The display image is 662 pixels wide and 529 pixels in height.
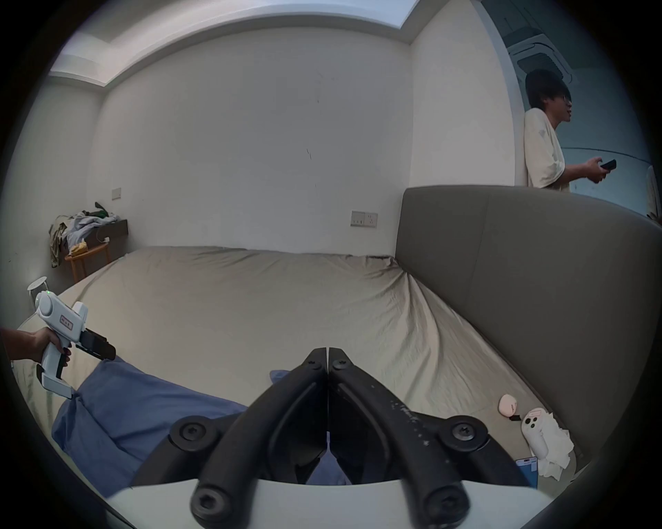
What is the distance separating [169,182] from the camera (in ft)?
3.365

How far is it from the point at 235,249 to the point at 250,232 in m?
0.151

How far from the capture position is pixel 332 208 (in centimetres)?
121.4

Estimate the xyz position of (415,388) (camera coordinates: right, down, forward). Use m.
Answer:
(0.185, 0.271, 0.349)

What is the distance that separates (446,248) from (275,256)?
0.934 metres

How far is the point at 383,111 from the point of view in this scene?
3.343 feet

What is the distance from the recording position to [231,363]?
1.235 feet

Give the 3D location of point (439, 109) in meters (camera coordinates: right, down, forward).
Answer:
(0.605, -0.869, 0.746)

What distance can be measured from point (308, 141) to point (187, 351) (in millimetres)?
1229

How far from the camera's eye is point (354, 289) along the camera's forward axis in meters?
0.819

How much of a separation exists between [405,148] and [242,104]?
1151 mm

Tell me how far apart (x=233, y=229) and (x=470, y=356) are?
55.00 inches

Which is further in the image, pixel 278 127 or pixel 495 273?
pixel 278 127

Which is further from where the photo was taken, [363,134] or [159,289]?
[363,134]

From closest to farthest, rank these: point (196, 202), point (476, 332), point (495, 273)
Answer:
point (495, 273), point (476, 332), point (196, 202)

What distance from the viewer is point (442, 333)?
1.761 feet

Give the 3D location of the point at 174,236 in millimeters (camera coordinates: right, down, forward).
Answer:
(-1180, -215, 1159)

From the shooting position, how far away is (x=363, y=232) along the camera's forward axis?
1.279m

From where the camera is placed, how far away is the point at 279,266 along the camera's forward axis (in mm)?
1004

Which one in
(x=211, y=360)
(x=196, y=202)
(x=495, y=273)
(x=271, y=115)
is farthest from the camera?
(x=196, y=202)

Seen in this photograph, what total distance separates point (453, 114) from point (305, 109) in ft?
2.890

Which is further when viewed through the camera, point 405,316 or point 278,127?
point 278,127

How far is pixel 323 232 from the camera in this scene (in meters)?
1.259
